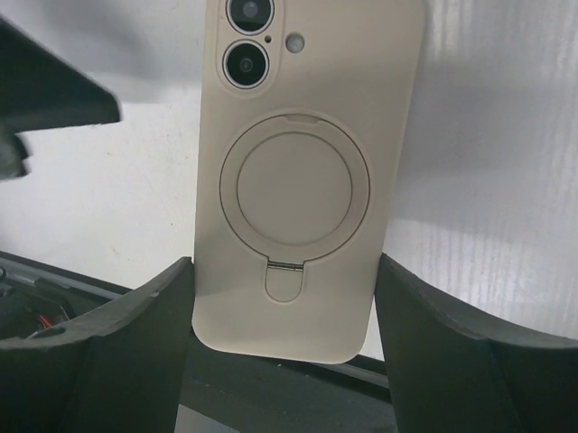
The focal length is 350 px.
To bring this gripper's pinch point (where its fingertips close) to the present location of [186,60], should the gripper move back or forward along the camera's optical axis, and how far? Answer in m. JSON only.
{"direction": "forward", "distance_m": 0.028}

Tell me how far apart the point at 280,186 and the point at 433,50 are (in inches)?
2.93

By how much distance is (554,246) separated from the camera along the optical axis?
0.141 meters

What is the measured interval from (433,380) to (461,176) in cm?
9.0

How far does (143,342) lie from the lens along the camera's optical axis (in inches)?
3.47

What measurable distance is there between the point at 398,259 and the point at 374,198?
0.060 meters

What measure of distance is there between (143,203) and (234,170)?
0.153 m

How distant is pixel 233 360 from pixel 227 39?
0.260m

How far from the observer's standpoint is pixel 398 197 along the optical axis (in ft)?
0.530

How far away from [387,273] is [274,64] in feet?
0.271

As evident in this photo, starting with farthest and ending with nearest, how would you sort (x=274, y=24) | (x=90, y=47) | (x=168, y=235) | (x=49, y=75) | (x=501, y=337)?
(x=168, y=235) → (x=90, y=47) → (x=49, y=75) → (x=274, y=24) → (x=501, y=337)

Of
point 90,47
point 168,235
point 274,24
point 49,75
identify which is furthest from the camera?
point 168,235

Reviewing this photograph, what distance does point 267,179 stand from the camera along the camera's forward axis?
130mm

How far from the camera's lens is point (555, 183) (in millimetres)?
130

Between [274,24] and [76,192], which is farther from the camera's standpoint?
[76,192]

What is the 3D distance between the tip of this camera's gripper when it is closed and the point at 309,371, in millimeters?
148

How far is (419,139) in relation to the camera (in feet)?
0.475

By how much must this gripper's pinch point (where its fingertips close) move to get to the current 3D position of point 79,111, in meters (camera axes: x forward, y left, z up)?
(0.021, 0.102, 0.071)

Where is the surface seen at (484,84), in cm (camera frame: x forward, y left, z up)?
(12.5, -7.0, 4.9)

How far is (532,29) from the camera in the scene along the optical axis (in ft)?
0.368

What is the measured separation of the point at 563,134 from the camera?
12.1 cm

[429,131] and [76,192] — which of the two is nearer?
[429,131]

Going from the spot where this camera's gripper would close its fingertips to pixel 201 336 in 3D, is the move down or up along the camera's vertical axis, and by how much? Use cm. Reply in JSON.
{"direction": "down", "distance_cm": 3.1}

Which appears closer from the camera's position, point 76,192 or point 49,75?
point 49,75

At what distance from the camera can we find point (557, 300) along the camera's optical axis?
15.2cm

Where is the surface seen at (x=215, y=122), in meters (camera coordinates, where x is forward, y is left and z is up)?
(0.126, 0.027, 0.036)

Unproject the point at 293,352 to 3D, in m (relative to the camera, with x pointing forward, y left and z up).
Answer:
(0.148, -0.001, -0.055)
